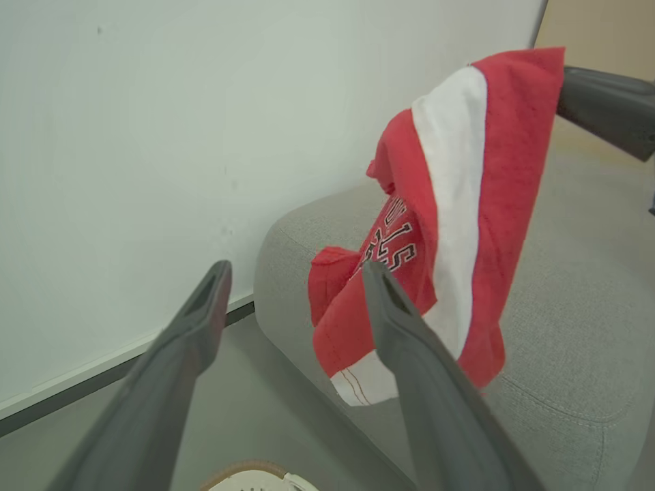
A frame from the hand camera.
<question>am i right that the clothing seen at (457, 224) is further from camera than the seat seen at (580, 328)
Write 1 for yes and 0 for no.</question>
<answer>0</answer>
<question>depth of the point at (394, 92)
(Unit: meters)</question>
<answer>0.851 meters</answer>
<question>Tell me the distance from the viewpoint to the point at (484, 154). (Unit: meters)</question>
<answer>0.179 meters</answer>
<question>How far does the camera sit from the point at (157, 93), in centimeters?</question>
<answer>46.8 centimeters</answer>
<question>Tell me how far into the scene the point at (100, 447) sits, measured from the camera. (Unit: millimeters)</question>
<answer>52 millimeters</answer>
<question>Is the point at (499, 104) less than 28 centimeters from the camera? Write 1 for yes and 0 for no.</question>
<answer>1</answer>
